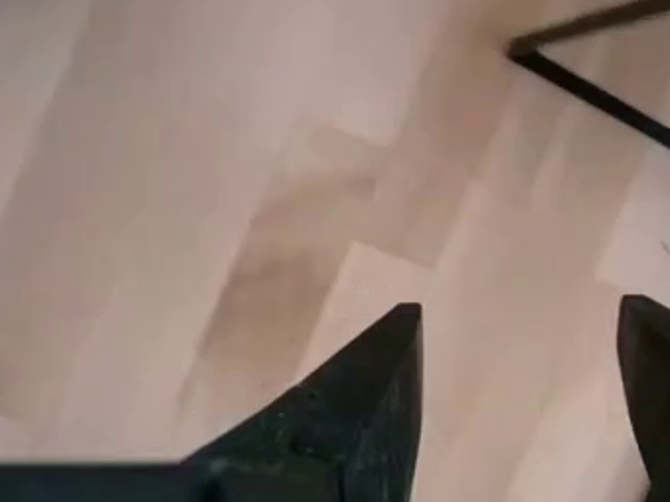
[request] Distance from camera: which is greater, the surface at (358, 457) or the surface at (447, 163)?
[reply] surface at (447, 163)
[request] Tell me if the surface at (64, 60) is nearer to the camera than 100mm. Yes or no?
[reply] No
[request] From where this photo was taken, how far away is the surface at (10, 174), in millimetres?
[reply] 288
